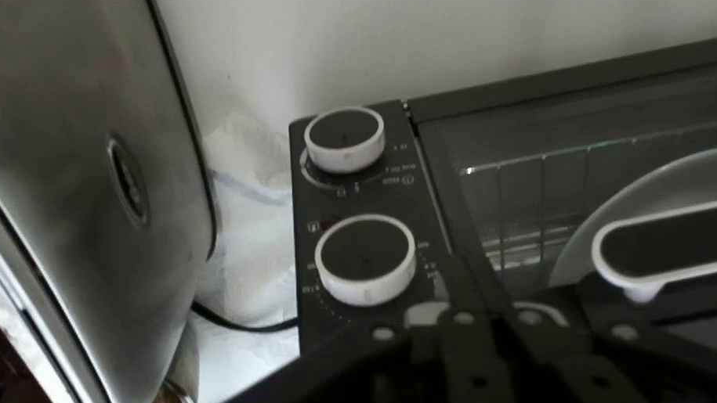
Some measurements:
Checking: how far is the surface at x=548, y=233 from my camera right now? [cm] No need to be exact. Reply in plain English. In camera coordinates, the surface at x=548, y=233 has a depth of 33 centimeters.
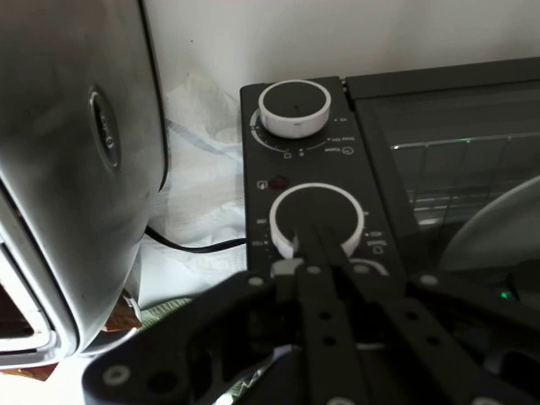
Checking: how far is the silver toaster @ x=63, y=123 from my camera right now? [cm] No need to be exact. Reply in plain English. In camera coordinates, the silver toaster @ x=63, y=123 has a depth of 16 centimeters.
